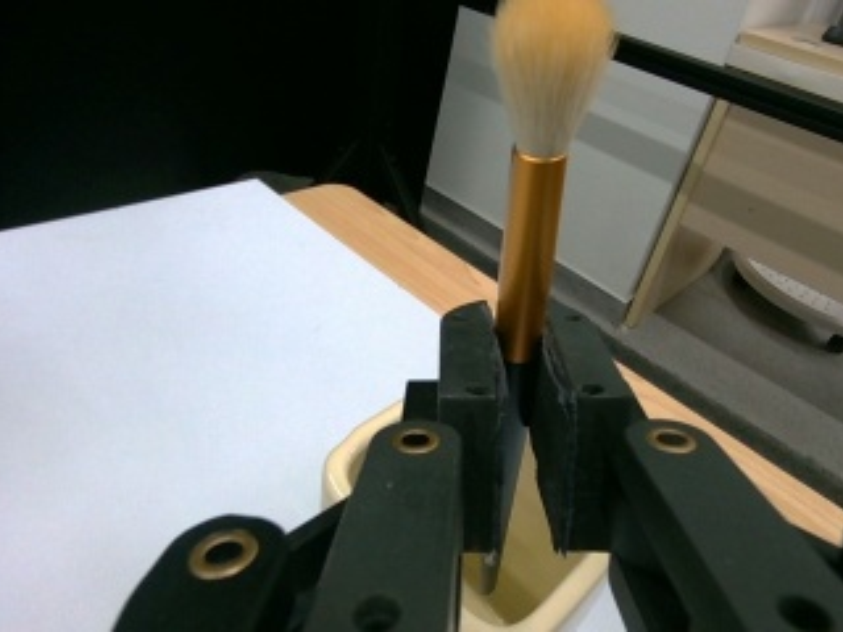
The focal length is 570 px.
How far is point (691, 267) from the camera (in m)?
1.691
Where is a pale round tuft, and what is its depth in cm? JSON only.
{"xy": [554, 40], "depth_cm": 7.2}
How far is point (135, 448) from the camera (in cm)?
28.2
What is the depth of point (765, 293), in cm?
165.8
